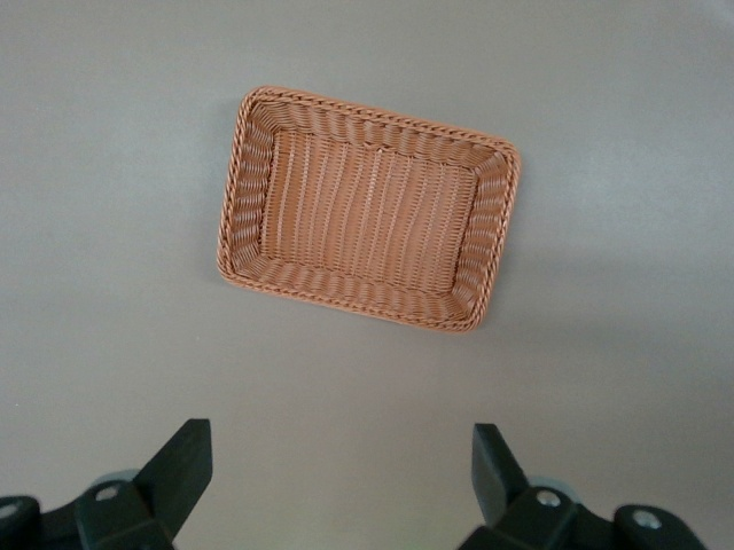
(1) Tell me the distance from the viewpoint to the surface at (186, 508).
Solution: About 0.132 meters.
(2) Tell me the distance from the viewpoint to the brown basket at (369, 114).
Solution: About 0.528 meters.
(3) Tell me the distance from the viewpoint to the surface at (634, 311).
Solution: About 0.621 meters.
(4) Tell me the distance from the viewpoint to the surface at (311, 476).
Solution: About 0.668 meters.
